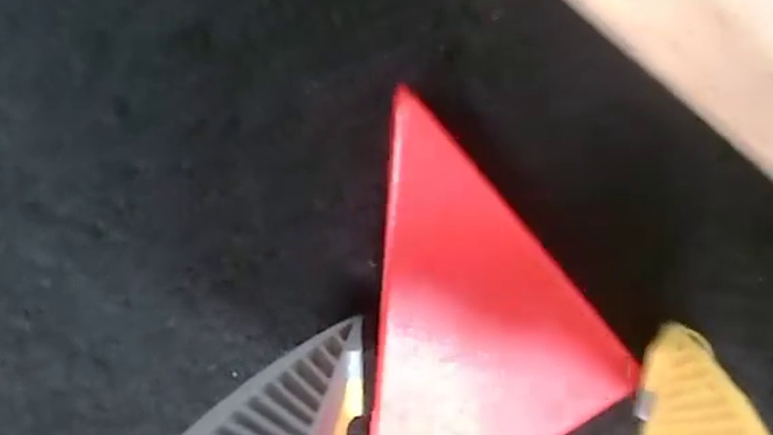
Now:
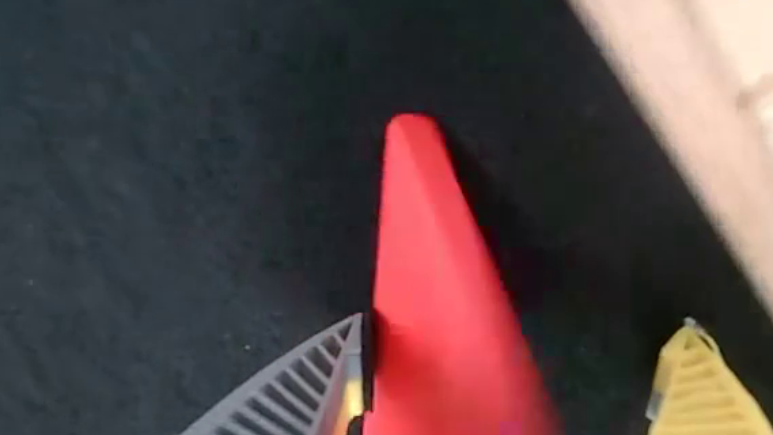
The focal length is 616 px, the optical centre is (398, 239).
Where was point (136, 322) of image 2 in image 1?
[124, 381]
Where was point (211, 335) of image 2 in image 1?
[203, 370]
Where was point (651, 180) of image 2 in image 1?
[610, 66]
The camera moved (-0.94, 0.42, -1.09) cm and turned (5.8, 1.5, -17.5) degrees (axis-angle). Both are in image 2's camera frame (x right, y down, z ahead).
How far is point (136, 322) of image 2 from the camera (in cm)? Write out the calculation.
Match in image 1: (124, 381)
Lens distortion: small
Without the rotation = (124, 381) rotated by (-5.8, -1.5, 17.5) degrees = (57, 354)
Parallax in x = 57 − 136 = -79 px
Pixels from centre = 57 − 398 = -341 px
Depth = (focal length × move right − pixels from centre × move ahead) ÷ parallax = (616 × (-0.94) − (-341) × (-1.09)) ÷ (-79) = (-579.04 − 371.69) ÷ (-79) = -950.73 ÷ (-79) = 12.0 cm
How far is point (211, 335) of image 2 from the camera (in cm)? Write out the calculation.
Match in image 1: (203, 370)
Lens distortion: small
Without the rotation = (203, 370) rotated by (-5.8, -1.5, 17.5) degrees = (140, 367)
Parallax in x = 140 − 211 = -71 px
Pixels from centre = 140 − 398 = -258 px
Depth = (focal length × move right − pixels from centre × move ahead) ÷ parallax = (616 × (-0.94) − (-258) × (-1.09)) ÷ (-71) = (-579.04 − 281.22) ÷ (-71) = -860.26 ÷ (-71) = 12.1 cm
